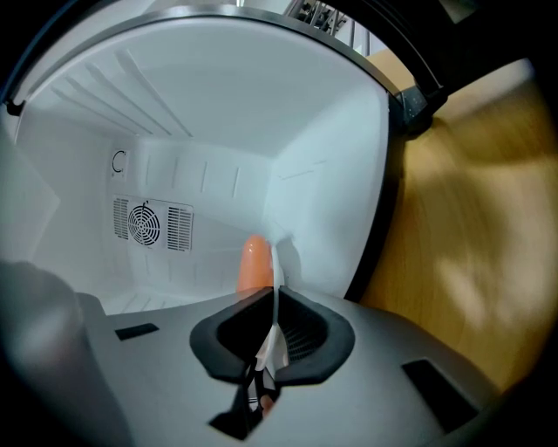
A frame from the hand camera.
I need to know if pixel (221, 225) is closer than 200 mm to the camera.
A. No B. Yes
A. No
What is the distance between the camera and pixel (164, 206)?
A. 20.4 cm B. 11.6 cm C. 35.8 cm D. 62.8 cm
A. 20.4 cm
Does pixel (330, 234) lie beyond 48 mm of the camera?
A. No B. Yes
B. Yes
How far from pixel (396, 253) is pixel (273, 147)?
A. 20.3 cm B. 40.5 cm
A. 20.3 cm
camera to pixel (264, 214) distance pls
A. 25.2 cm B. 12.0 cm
A. 25.2 cm
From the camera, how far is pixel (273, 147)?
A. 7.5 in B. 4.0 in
A. 7.5 in
